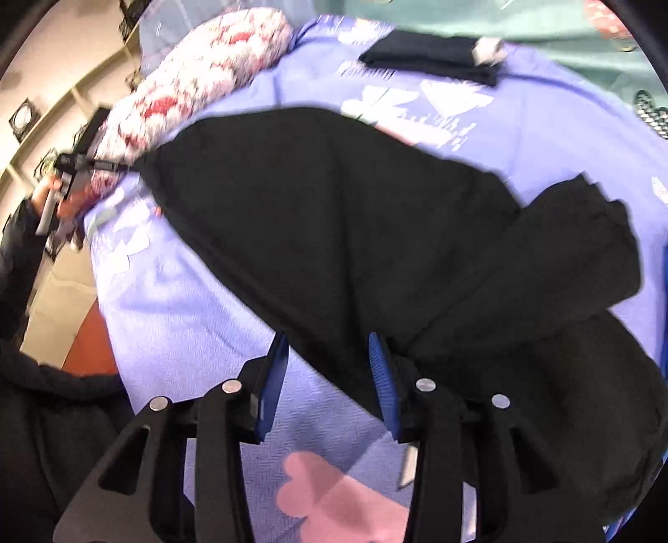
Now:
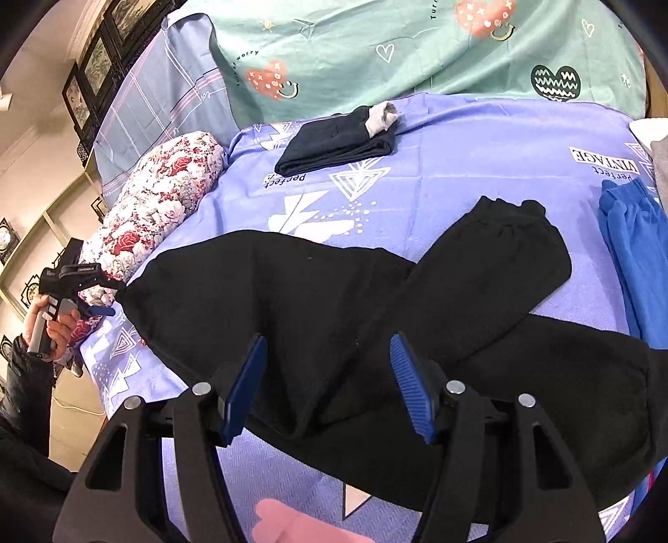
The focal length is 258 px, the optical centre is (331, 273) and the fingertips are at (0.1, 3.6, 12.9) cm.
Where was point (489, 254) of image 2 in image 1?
[588, 232]
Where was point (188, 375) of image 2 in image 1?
[212, 258]
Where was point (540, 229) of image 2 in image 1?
[626, 233]
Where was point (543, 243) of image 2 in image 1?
[628, 248]
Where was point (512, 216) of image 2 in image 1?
[606, 206]
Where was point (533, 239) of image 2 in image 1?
[620, 241]
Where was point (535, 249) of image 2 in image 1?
[621, 251]
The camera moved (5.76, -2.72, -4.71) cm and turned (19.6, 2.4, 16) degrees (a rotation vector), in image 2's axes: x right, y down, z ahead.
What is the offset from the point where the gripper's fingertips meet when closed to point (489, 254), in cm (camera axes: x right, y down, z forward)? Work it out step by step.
Same point in image 1: (588, 232)
Lens distortion: too large to triangulate
Depth by eye: about 20.2 cm
Right of the camera: about 14.4 cm
Down from the camera: about -1.7 cm
Offset = (right, down, depth) - fingertips = (14.4, -1.7, 20.2) - (0.1, 3.6, 12.9) = (14.3, -5.3, 7.3) cm
Would closing now pinch that exact spot? no
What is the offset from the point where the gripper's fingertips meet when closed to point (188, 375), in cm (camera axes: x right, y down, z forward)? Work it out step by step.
Same point in image 1: (212, 258)
Lens distortion: too large to triangulate
Depth by eye: about 22.6 cm
Right of the camera: about -15.1 cm
Down from the camera: about 10.8 cm
Offset = (right, down, depth) - fingertips = (-15.1, 10.8, 22.6) - (0.1, 3.6, 12.9) = (-15.2, 7.2, 9.7) cm
Would closing now pinch that exact spot? no
